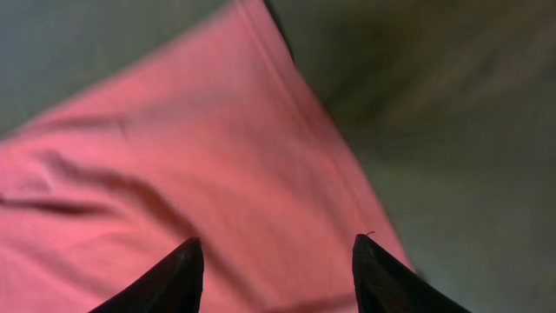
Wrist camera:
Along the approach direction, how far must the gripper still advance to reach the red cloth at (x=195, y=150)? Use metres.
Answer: 0.123 m more.
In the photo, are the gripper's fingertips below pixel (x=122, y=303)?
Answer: No.
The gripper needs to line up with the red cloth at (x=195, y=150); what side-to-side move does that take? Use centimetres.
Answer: 6.1 cm to the left, more or less.
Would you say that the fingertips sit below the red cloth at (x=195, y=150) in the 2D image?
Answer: Yes.
